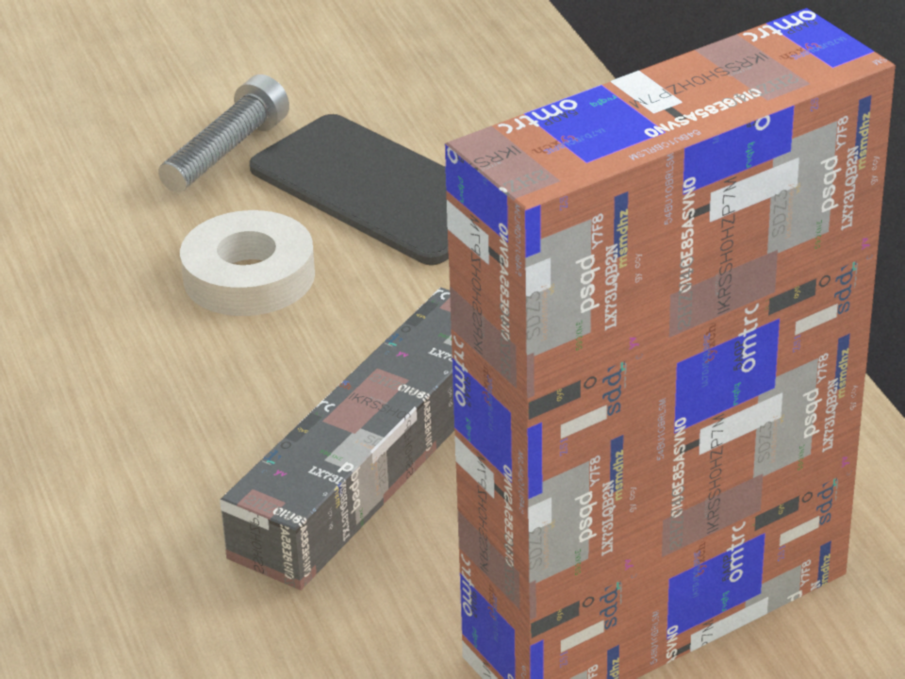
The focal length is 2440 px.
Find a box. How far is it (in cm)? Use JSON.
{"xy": [346, 454], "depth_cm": 114.3}
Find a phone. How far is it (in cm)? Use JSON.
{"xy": [363, 184], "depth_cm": 137.7}
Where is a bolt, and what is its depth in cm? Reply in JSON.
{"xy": [226, 131], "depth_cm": 139.9}
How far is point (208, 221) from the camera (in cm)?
133.4
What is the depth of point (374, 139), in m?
1.415
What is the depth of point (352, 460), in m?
1.139
